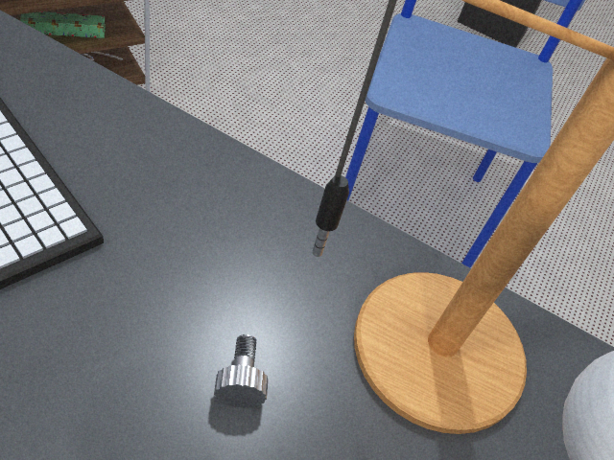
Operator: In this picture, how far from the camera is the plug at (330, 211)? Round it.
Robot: That's 14 in.
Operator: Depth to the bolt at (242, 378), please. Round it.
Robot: 18 in.
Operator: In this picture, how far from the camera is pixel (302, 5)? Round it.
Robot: I'd estimate 99 in.
